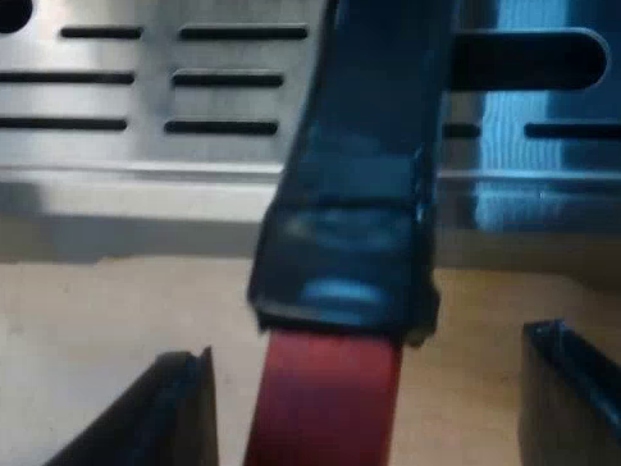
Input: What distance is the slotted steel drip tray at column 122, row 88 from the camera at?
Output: Around 10.0 inches.
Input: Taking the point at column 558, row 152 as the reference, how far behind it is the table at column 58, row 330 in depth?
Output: Around 3.3 inches.
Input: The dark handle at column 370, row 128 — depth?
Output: Around 4.6 inches.
